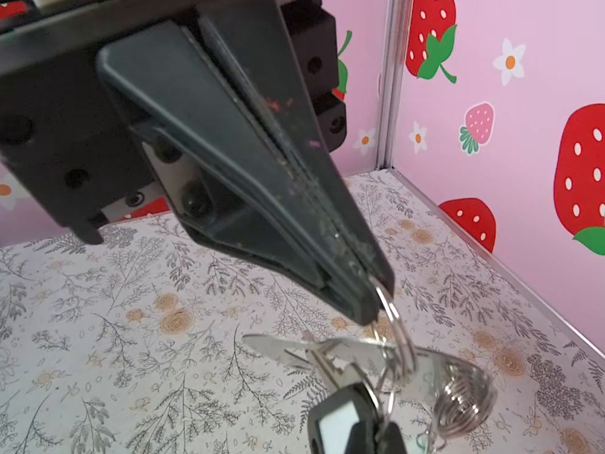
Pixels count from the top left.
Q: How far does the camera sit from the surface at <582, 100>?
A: Roughly 47.5 cm
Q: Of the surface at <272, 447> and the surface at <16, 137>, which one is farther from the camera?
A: The surface at <272, 447>
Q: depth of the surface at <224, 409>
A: Roughly 47.0 cm
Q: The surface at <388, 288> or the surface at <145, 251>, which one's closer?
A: The surface at <388, 288>
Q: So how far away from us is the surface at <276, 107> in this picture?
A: Roughly 9.7 cm
